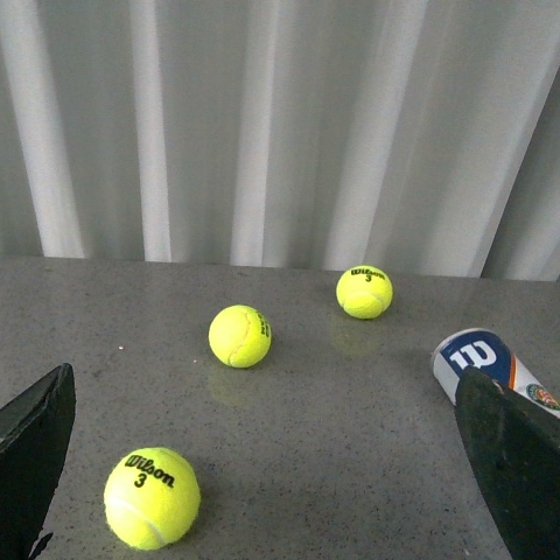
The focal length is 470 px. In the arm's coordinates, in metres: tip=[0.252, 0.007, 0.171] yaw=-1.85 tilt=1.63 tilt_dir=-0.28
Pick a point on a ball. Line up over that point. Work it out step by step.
Ball: pixel (151, 496)
Where the gripper would land: below the picture
Gap right in the picture ~ -0.049 m
Gap up in the picture ~ 0.134 m
Picture right, in the arm's axes = (cos(yaw), sin(yaw)) = (cos(-1.85), sin(-1.85)) = (-0.276, -0.961)
Picture up, in the arm's axes = (-sin(yaw), cos(yaw)) = (0.961, -0.276)
Move = gap right * picture right + gap up * picture up = -0.049 * (-0.276, -0.961) + 0.134 * (0.961, -0.276) = (0.142, 0.010) m
Goal = tip + move = (0.252, 0.007) + (0.142, 0.010) = (0.394, 0.017) m
Distance to move = sqrt(0.142**2 + 0.010**2) = 0.142 m
Lined up before the move (within 0.02 m)? 0.142 >= 0.02, so no
